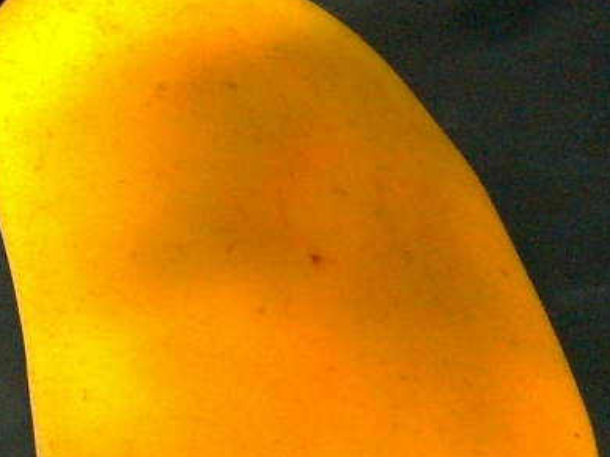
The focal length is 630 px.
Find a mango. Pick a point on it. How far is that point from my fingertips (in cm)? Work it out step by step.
Where the fingertips would meet: at (312, 433), depth ≈ 10.0 cm
Mango: at (279, 349), depth ≈ 6.2 cm
Forward = object depth − fingertip depth = 6.2 − 10.0 = -3.8 cm
Right of the fingertips ≈ -0.6 cm
Down from the fingertips ≈ -1.7 cm
Straight-line distance = √(forward² + right² + down²) = √((-3.8)² + (-0.6)² + (-1.7)²) = 4.2 cm
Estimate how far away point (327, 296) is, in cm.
6.3
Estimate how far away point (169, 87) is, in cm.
6.7
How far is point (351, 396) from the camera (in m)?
0.06
